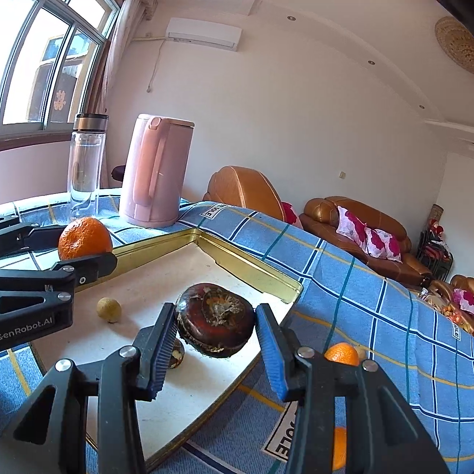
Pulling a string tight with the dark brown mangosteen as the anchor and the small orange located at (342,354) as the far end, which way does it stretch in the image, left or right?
right
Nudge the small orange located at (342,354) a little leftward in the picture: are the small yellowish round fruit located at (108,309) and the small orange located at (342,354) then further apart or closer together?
closer together
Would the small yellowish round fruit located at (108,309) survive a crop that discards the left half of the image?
no
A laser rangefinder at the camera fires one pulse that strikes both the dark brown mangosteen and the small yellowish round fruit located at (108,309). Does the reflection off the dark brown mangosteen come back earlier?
yes
